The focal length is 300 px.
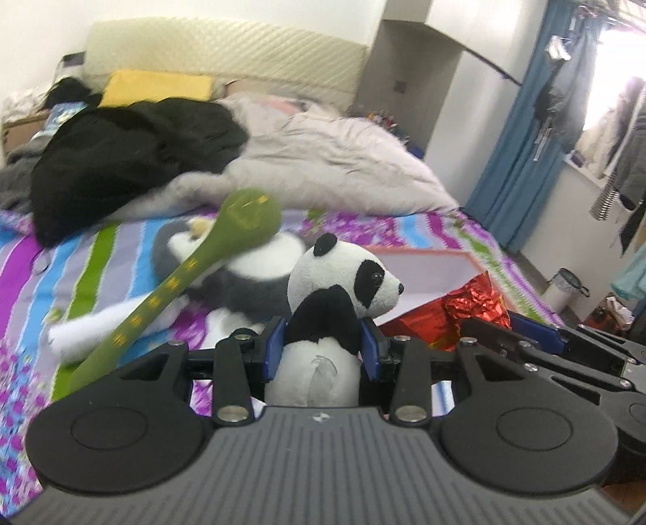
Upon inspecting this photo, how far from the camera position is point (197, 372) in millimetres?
90

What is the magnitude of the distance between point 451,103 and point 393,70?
0.510 m

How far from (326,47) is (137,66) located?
3.907ft

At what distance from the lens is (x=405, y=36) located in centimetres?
169.3

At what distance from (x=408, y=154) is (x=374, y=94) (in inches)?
38.49

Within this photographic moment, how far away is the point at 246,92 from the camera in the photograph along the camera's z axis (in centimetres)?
156.2

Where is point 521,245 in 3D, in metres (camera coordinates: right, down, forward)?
(1.629, -0.073, 2.091)

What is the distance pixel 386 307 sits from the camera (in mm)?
156

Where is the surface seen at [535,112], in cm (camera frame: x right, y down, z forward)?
(138.7, -92.4, 144.1)

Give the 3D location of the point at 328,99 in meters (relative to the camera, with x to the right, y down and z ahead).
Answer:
(0.042, -1.048, 1.856)

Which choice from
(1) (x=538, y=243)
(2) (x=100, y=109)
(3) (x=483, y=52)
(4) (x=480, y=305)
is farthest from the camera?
(1) (x=538, y=243)

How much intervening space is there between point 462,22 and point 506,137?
1.065 meters

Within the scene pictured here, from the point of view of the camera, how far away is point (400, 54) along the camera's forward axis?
70.88 inches

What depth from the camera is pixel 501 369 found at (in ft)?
0.250

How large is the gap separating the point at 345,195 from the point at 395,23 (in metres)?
1.674

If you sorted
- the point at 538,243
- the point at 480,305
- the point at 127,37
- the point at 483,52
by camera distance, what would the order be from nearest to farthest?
1. the point at 480,305
2. the point at 127,37
3. the point at 483,52
4. the point at 538,243

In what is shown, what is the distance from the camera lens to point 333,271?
14.9 cm

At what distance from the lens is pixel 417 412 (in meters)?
0.060

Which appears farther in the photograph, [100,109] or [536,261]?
[536,261]

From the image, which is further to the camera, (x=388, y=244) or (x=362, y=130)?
(x=362, y=130)

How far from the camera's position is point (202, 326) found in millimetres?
437

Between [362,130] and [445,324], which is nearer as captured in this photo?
[445,324]

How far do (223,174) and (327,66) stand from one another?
1.517m
